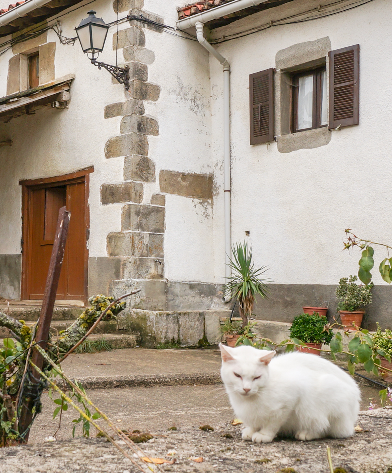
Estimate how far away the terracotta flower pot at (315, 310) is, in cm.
698.0
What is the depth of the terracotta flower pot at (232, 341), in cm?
714.5
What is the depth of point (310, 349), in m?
6.043
